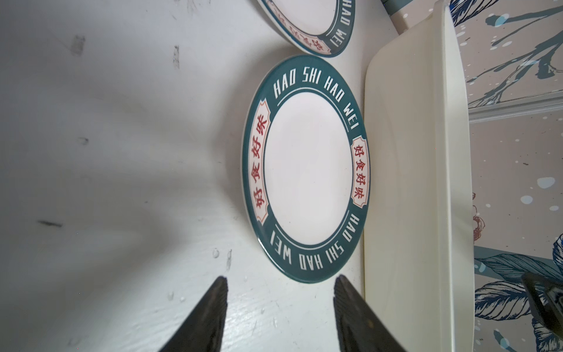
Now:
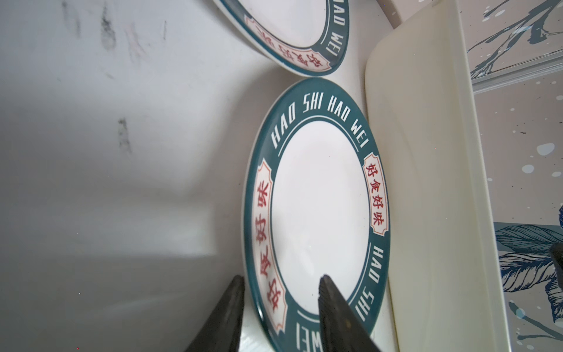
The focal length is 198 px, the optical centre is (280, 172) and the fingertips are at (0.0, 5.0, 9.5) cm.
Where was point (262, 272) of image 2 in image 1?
[253, 177]
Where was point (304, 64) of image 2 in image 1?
[308, 44]
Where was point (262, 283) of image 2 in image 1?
[252, 185]
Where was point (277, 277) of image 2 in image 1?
[263, 190]
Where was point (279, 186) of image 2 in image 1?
[274, 131]
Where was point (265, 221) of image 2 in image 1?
[260, 145]
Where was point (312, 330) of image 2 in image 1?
[285, 244]
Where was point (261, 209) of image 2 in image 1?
[258, 134]
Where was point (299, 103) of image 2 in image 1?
[299, 72]
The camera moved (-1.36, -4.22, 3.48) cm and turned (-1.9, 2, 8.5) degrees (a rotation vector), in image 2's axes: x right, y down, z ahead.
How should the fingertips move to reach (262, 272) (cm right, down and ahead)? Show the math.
Same point in image 1: (253, 177)
Lens distortion: small
Corrected for the turn = (253, 177) rotated by (1.9, -2, -8.5) degrees = (247, 175)
Disparity in y = 175 - 272 = -97 px
Pixels from centre = 175 - 172 = 3 px
Depth = (focal length · move down - pixels from centre · move ahead) / disparity = (198 · (-4.22) - 3 · 3.48) / (-97) = (-835.56 - 10.44) / (-97) = -846 / (-97) = 8.7 cm
Right of the camera ≈ -0.8 cm
Down from the camera ≈ 4.1 cm
Offset = (right, down, depth) - fingertips = (-0.8, 4.1, 8.7) - (0.0, 5.0, 9.5) = (-0.8, -0.9, -0.8) cm
Between the fingers? maybe
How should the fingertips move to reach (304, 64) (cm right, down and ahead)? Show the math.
Same point in image 1: (308, 44)
Lens distortion: small, but non-square pixels can throw off triangulation
Depth ≈ 13.1 cm
Right of the camera ≈ 1.6 cm
Down from the camera ≈ -6.7 cm
Offset = (right, down, depth) - fingertips = (1.6, -6.7, 13.1) - (0.0, 5.0, 9.5) = (1.6, -11.7, 3.6) cm
Between the fingers? no
